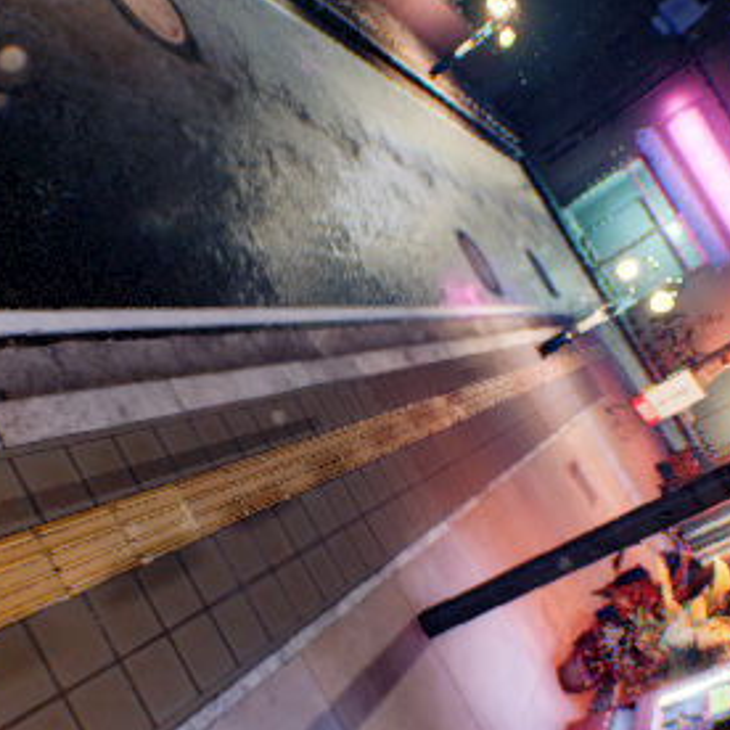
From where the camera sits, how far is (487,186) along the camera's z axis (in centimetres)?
2090

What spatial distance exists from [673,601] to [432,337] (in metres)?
4.22

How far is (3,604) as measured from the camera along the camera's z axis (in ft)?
10.4

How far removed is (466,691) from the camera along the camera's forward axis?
232 inches

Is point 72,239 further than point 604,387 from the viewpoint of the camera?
No

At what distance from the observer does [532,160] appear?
3055 centimetres

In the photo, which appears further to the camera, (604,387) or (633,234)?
(633,234)

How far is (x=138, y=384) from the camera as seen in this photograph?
4.71 metres

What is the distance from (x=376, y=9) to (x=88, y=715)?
18.5 metres

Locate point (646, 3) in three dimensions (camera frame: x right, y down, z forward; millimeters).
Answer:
(9647, -12217, 31121)

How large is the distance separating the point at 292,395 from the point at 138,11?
445cm

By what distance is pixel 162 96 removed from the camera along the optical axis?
7.74 meters

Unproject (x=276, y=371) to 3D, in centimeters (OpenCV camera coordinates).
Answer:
(-66, 8, 617)

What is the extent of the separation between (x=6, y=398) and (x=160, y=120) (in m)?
3.99

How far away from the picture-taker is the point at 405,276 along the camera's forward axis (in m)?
11.1

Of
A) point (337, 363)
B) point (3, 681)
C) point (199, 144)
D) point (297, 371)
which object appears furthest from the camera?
point (199, 144)

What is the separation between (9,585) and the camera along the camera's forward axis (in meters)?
3.25

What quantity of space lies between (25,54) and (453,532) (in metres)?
4.93

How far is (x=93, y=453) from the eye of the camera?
4.10 metres

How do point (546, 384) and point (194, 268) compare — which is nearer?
point (194, 268)

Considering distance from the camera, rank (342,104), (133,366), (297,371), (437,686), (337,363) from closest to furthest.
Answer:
(133,366) → (437,686) → (297,371) → (337,363) → (342,104)

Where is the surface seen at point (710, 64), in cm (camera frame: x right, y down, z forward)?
(1084, -927, 2833)

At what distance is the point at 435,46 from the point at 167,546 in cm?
2104
